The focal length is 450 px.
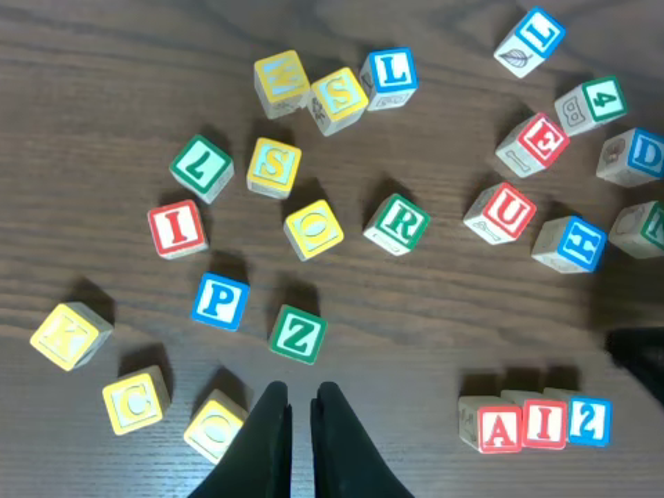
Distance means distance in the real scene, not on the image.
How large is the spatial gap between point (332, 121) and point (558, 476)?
300 millimetres

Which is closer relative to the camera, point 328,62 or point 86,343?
point 86,343

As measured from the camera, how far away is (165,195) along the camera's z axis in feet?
1.00

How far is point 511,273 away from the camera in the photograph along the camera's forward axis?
344 millimetres

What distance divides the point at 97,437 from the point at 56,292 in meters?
0.10

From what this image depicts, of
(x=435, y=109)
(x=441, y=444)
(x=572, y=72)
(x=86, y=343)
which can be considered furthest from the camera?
(x=572, y=72)

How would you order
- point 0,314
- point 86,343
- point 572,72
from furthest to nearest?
point 572,72 → point 0,314 → point 86,343

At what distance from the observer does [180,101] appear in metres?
0.31

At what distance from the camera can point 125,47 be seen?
0.31m

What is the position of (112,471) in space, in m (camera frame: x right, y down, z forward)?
(-0.144, 0.146, 0.282)

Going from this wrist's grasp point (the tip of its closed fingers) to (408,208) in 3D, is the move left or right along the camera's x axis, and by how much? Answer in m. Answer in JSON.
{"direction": "right", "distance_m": 0.058}

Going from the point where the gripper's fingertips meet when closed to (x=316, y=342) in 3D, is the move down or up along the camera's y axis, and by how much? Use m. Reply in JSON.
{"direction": "down", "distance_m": 0.025}

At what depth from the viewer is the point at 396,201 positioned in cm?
30.2

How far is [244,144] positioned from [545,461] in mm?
315

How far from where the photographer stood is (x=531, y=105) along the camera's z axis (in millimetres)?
361

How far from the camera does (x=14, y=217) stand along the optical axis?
0.29 metres

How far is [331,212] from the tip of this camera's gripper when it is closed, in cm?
20.7

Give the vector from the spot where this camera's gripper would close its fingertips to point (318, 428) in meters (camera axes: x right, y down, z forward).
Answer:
(0.006, -0.003, -0.018)

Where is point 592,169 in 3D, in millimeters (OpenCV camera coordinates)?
(203, -62, 365)

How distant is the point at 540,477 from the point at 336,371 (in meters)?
0.17

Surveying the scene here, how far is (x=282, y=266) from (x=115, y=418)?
0.465 feet

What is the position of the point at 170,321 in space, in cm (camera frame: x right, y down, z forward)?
(-11.0, 4.9, 29.8)

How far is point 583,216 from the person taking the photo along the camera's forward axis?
0.36 metres

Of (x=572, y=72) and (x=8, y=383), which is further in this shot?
(x=572, y=72)

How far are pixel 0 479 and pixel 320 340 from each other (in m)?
0.22

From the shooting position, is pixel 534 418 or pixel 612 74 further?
pixel 612 74

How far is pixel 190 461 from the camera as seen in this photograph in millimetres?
291
